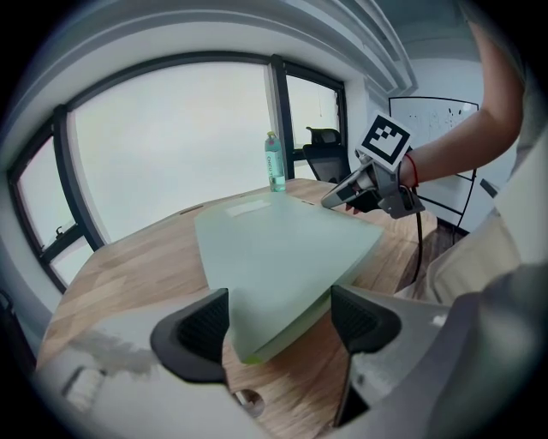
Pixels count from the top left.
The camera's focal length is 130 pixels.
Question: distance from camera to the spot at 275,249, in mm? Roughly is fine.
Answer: about 128 millimeters

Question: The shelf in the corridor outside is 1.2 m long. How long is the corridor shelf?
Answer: The corridor shelf is 1.2 m long.

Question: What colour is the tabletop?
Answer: Light brown

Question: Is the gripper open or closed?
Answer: Open

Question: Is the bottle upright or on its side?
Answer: The bottle is standing upright.

